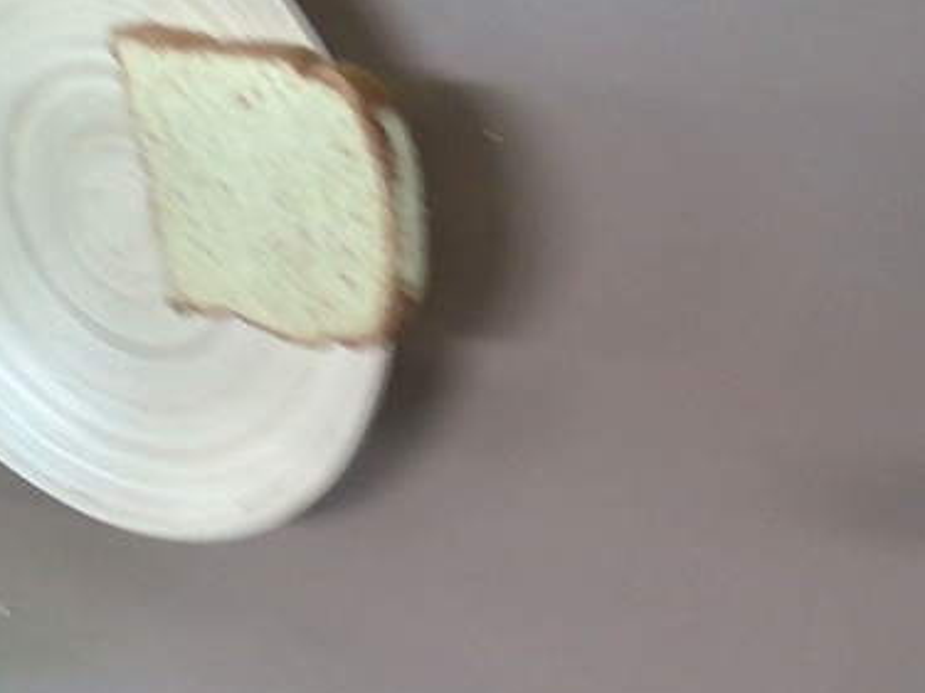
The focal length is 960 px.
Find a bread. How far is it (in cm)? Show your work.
Position in the image: (282, 168)
Edges: (251, 42), (321, 347)
Size in the image = √((321 − 251)² + (347 − 42)²) = 313 px
Actual size ≈ 11.4 cm
Depth = focal length × actual size ÷ size in the image = 960 × 11.4 ÷ 313 = 35.0 cm
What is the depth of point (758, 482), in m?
0.396
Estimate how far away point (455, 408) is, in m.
0.430
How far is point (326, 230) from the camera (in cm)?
36.5
